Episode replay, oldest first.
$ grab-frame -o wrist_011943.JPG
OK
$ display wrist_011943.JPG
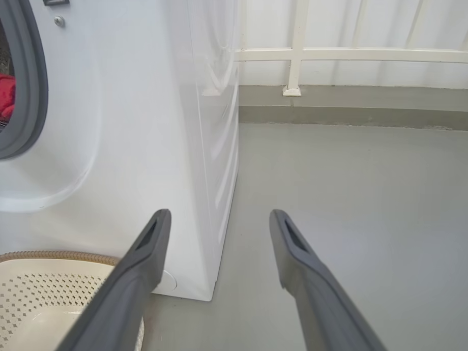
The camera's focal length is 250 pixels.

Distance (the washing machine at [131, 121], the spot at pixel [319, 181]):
645 millimetres
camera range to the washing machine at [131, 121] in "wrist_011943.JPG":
228 millimetres
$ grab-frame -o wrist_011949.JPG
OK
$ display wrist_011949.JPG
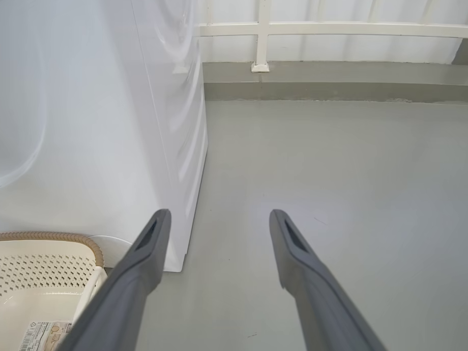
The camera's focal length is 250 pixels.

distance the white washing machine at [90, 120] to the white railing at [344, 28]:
1112 millimetres
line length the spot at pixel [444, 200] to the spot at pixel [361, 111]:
475 millimetres
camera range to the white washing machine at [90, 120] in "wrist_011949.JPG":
242 millimetres
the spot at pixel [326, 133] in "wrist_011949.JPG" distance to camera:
885 millimetres
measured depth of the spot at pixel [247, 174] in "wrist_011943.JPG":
800 millimetres
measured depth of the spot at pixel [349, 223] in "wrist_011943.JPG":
628 millimetres
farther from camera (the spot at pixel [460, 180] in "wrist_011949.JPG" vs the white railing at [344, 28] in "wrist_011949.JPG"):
the white railing at [344, 28] in "wrist_011949.JPG"
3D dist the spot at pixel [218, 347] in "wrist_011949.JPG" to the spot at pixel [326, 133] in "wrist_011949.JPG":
735 millimetres
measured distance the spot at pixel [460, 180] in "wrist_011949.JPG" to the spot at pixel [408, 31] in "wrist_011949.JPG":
659 millimetres
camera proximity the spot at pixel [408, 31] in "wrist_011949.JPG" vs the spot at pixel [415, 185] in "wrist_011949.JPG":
the spot at pixel [415, 185] in "wrist_011949.JPG"
